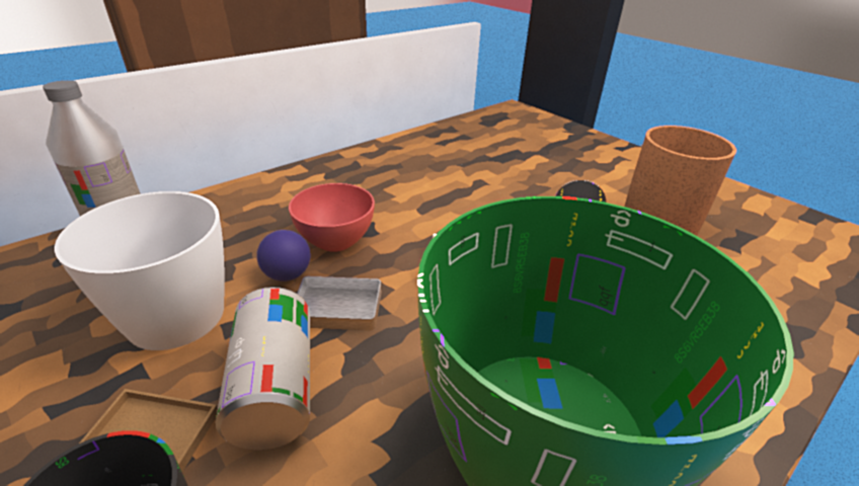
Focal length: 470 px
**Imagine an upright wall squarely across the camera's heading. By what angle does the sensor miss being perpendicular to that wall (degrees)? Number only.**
54

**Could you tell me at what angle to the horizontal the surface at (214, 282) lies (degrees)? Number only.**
80

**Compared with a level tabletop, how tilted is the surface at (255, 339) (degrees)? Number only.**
8

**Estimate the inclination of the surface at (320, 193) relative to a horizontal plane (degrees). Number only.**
81

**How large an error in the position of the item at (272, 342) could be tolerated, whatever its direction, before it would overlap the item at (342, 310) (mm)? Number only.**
7

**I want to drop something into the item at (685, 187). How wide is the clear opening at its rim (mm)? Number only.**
89

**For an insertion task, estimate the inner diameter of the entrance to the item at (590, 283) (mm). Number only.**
206

